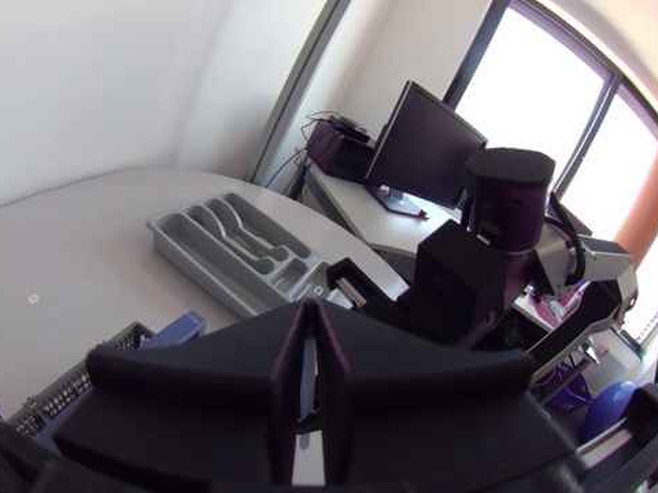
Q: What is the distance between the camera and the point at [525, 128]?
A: 190.9 centimeters
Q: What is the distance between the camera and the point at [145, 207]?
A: 61.8 centimeters
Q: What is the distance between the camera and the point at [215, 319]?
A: 49.1 centimeters
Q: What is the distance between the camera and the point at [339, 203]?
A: 119.6 centimeters
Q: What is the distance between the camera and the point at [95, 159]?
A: 57.9 centimeters
